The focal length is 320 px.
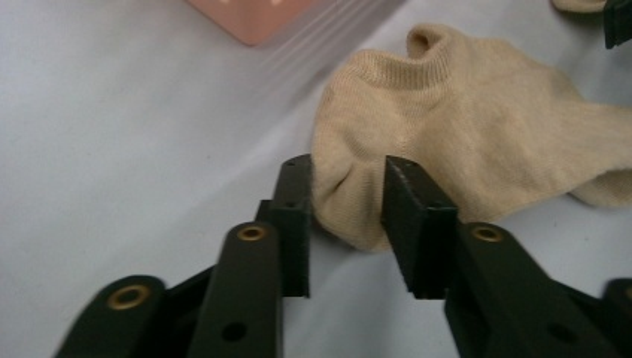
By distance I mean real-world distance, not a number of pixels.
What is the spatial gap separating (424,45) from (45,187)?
13.6 centimetres

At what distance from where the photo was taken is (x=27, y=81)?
11.0 cm

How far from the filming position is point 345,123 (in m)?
0.098

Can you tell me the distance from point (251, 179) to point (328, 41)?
7.1 cm

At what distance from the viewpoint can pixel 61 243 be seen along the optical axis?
3.70 inches

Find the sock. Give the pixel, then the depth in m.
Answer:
(464, 134), 0.098 m

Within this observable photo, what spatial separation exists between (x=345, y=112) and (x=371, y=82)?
0.016 m

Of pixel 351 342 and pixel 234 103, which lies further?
pixel 234 103

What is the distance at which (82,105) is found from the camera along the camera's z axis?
110 millimetres

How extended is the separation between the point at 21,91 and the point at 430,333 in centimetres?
15.7

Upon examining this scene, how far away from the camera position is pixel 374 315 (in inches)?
3.99

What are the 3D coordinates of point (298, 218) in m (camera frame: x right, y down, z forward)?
(-0.003, 0.009, 0.071)

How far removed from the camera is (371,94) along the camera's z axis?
105 millimetres

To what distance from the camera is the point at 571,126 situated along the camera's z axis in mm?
103

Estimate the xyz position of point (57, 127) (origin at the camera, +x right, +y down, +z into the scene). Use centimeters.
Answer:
(-8.5, -1.7, 10.6)

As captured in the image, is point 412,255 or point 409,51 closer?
point 412,255

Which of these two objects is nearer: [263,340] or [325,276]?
[263,340]

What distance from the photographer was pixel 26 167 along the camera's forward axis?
0.328 ft
